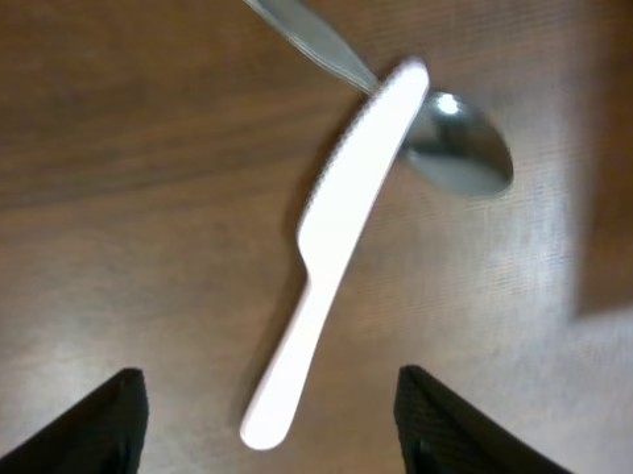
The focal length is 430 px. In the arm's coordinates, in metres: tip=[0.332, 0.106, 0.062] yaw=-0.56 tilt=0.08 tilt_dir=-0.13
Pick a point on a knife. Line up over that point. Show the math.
Knife: at (335, 215)
Where the gripper would land: (258, 247)
Gap right in the picture ≈ 0.028 m
Gap up in the picture ≈ 0.014 m
Picture right, in the arm's axes = (cos(yaw), sin(yaw)) = (cos(-0.56), sin(-0.56)) = (0.847, -0.531)
Picture up, in the arm's axes = (-sin(yaw), cos(yaw)) = (0.531, 0.847)
Move = gap right * picture right + gap up * picture up = 0.028 * (0.847, -0.531) + 0.014 * (0.531, 0.847) = (0.031, -0.003) m
New position = tip + move = (0.332, 0.106) + (0.031, -0.003) = (0.363, 0.103) m
Distance to move = sqrt(0.031^2 + (-0.003)^2) = 0.031 m
Lined up before moving (within 0.02 m)? 0.031 >= 0.02, so no
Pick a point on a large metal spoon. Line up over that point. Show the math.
Large metal spoon: at (455, 150)
Where the gripper would land: (258, 247)
Gap right in the picture ≈ 0.070 m
Gap up in the picture ≈ 0.038 m
Picture right, in the arm's axes = (cos(yaw), sin(yaw)) = (cos(-0.56), sin(-0.56)) = (0.847, -0.531)
Picture up, in the arm's axes = (-sin(yaw), cos(yaw)) = (0.531, 0.847)
Move = gap right * picture right + gap up * picture up = 0.070 * (0.847, -0.531) + 0.038 * (0.531, 0.847) = (0.079, -0.005) m
New position = tip + move = (0.332, 0.106) + (0.079, -0.005) = (0.411, 0.101) m
Distance to move = sqrt(0.079^2 + (-0.005)^2) = 0.079 m
Lined up before moving (within 0.02 m)? 0.079 >= 0.02, so no
